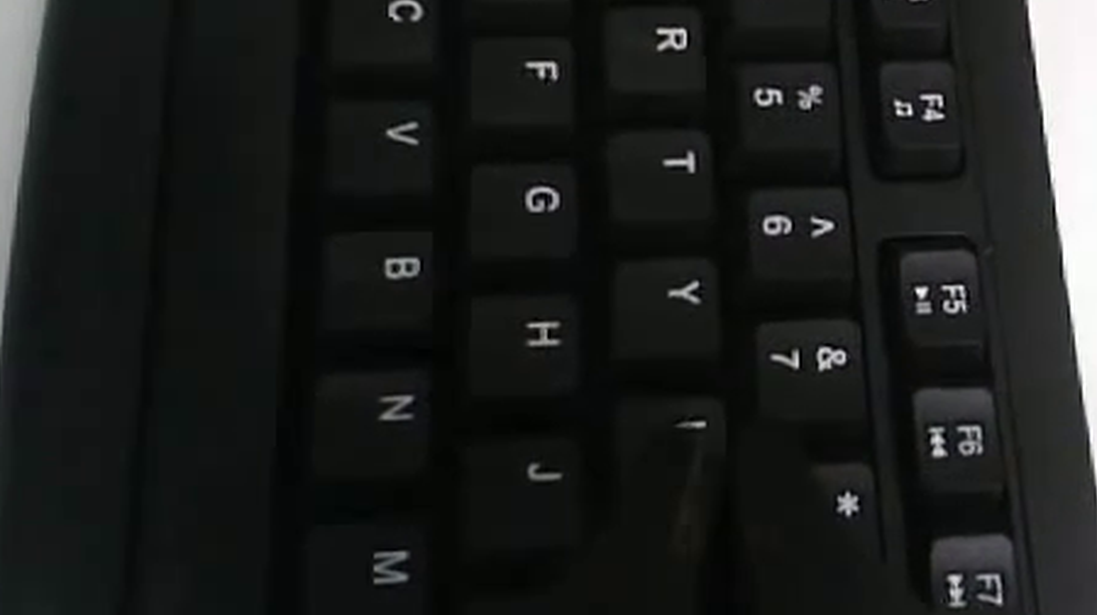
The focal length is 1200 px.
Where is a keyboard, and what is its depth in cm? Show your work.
Location: (536, 96)
Endpoints: (10, 290), (1064, 290)
Span in pixels = 1064 − 10 = 1054 px
Real span ≈ 14.5 cm
Distance = focal length × real span ÷ span in pixels = 1200 × 14.5 ÷ 1054 = 16.5 cm
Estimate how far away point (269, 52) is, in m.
0.17
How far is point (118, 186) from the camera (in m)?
0.17
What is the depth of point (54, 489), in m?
0.15
